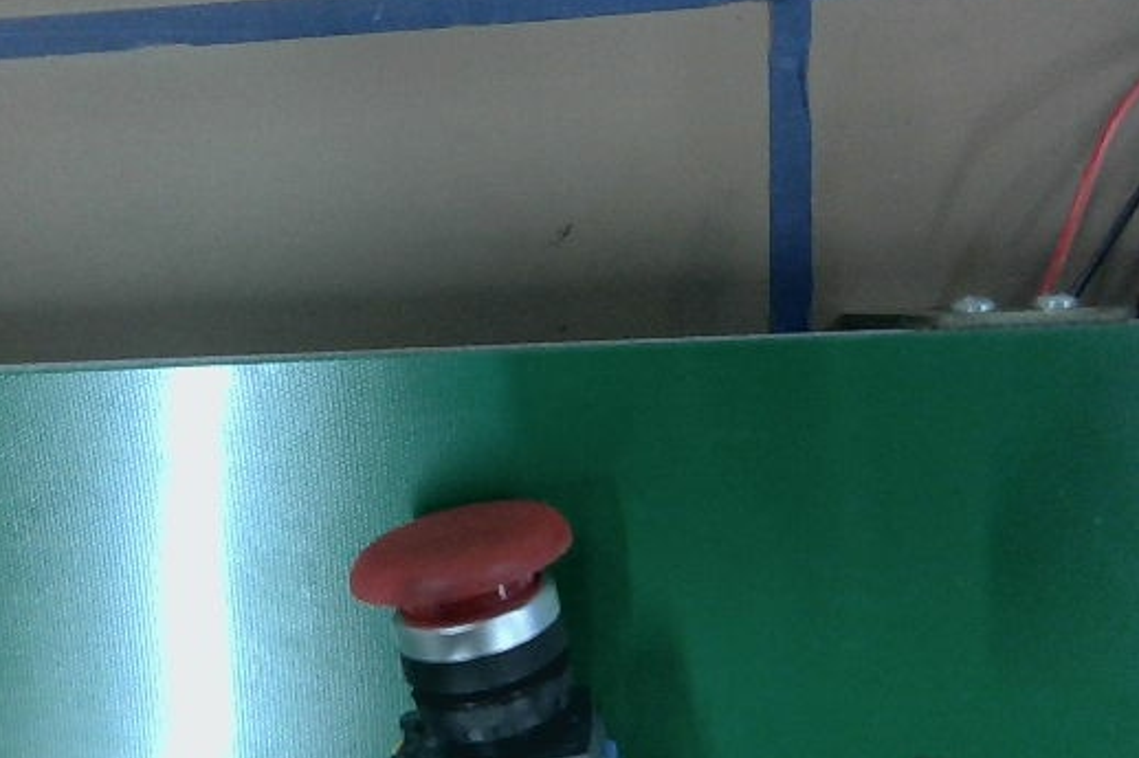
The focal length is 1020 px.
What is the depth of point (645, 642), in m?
0.195
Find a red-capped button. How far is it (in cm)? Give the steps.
Location: (462, 565)
Opposite edges: (350, 586), (570, 542)
Apparent size = √((570 - 350)² + (586 - 542)²) = 224 px
True size ≈ 4.0 cm
Distance = focal length × true size / apparent size = 1020 × 4.0 / 224 = 18.2 cm
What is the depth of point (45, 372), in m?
0.201
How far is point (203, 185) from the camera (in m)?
0.265
